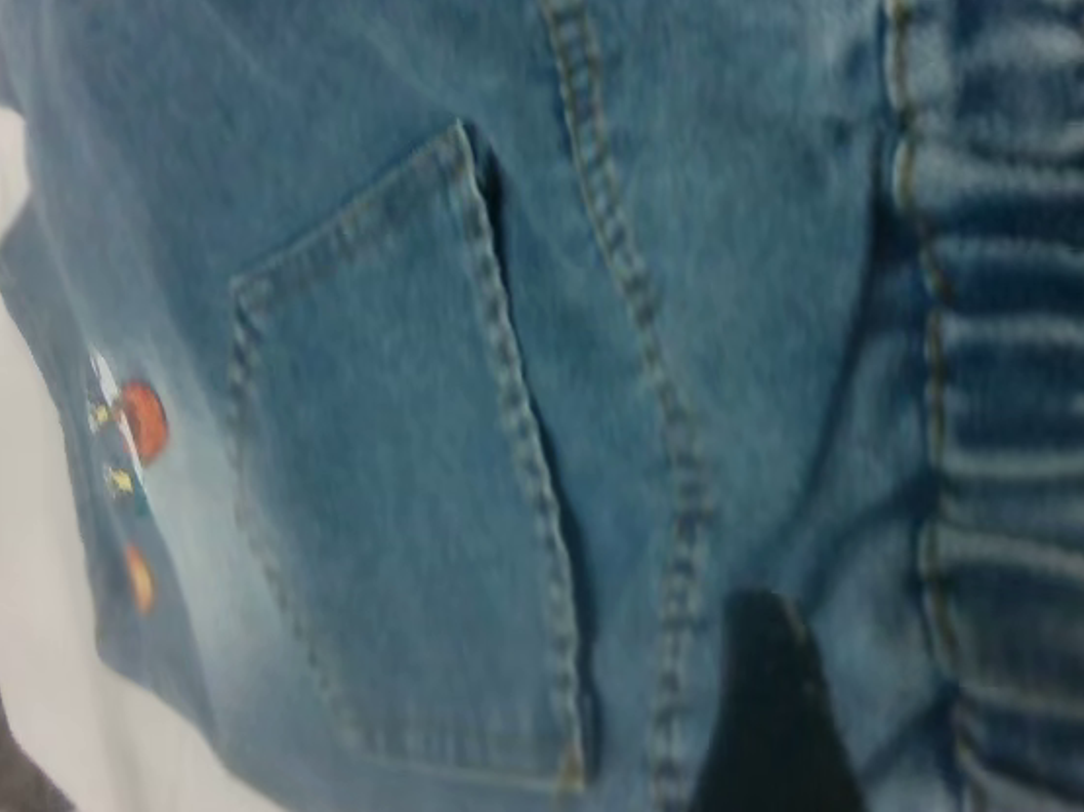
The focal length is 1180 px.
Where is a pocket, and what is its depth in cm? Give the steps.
Pixel: (403, 518)
Endpoints: (329, 220), (463, 774)
Apparent size = sqrt((463 - 329)**2 + (774 - 220)**2) = 570 px
Physical size ~ 12.1 cm
Distance = focal length * physical size / apparent size = 1180 * 12.1 / 570 = 25.0 cm
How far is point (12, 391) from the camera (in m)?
0.639
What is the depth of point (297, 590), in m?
0.303
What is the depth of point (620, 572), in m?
0.202
